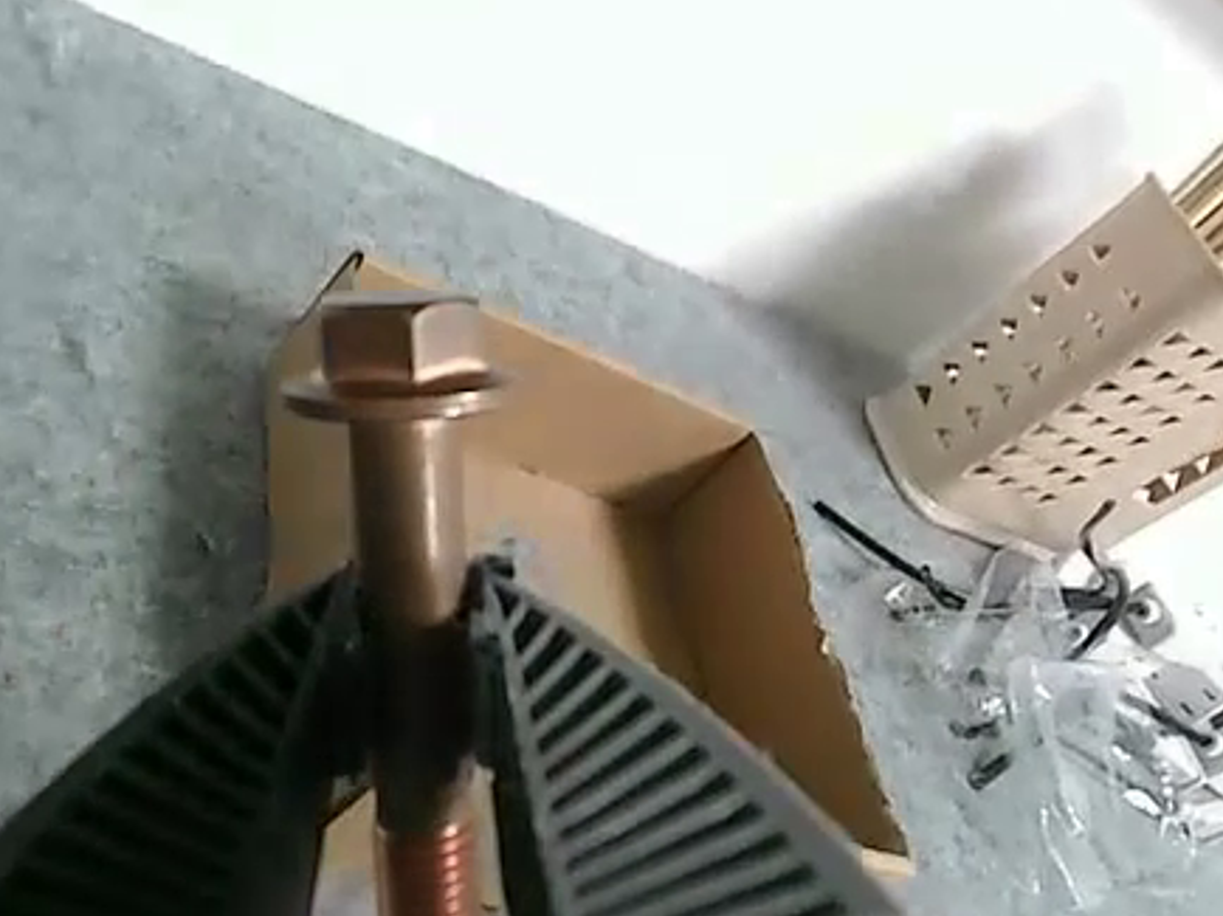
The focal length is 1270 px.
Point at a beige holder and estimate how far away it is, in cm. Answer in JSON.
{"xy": [1131, 376], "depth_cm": 49.3}
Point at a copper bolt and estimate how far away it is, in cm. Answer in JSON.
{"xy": [410, 680], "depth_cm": 11.2}
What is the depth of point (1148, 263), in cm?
49.0
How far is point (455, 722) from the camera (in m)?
0.114
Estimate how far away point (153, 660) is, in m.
0.279
